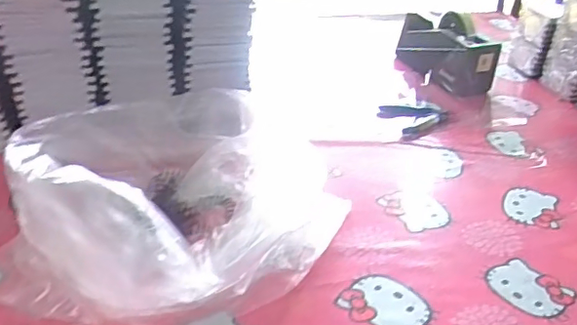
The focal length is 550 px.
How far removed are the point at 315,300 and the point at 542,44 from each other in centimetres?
75.5

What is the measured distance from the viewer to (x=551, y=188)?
70.9 cm

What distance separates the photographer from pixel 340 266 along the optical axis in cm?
56.1

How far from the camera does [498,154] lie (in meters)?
0.784

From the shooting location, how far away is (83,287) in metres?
0.488

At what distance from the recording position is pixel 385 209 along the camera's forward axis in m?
0.656

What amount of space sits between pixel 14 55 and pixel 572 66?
0.863m

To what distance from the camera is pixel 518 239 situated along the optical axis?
0.608 meters

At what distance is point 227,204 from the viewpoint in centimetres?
63.7

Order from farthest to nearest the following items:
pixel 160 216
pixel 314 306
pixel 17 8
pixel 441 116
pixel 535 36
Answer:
pixel 535 36, pixel 441 116, pixel 17 8, pixel 314 306, pixel 160 216

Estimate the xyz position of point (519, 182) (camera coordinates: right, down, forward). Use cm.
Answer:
(31.3, 2.8, 71.9)

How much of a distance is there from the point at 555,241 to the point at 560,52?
49.2cm

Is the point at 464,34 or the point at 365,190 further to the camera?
the point at 464,34

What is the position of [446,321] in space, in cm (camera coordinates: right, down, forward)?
(15.2, 15.2, 50.9)

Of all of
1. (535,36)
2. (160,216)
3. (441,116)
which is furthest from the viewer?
(535,36)

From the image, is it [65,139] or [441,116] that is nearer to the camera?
[65,139]

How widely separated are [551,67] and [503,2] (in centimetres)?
117.8

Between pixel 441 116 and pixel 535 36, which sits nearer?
pixel 441 116

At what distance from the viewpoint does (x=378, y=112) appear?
87.9cm

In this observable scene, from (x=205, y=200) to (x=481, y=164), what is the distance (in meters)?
0.391

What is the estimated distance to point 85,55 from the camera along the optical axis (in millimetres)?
680

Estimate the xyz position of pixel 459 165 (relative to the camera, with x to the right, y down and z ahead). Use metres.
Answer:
(0.239, 0.004, 0.748)

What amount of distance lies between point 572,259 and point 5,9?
2.261 feet
